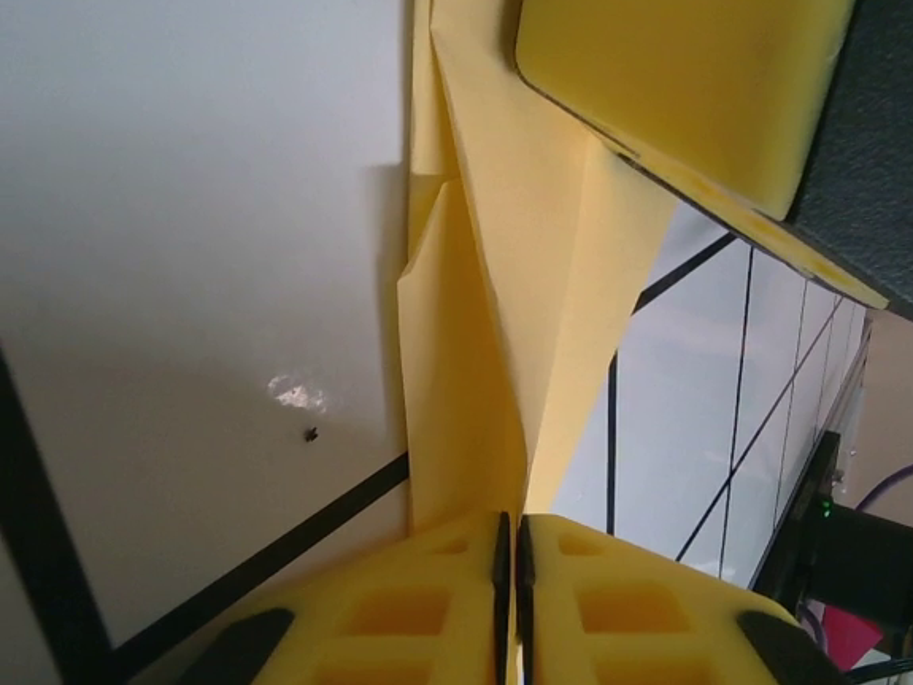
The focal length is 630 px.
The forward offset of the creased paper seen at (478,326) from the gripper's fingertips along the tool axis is 0.9 cm.
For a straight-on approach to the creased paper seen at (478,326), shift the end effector 0.5 cm to the left and 3.1 cm up.
